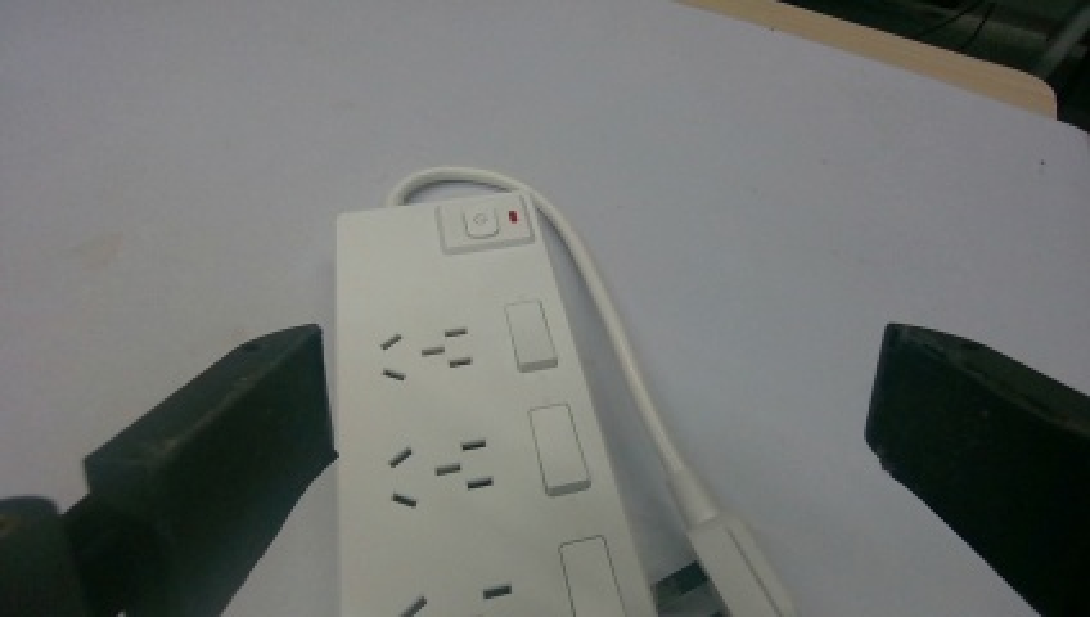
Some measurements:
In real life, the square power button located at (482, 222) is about 3.6 centimetres long.
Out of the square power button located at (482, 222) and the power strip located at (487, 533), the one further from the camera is the square power button.
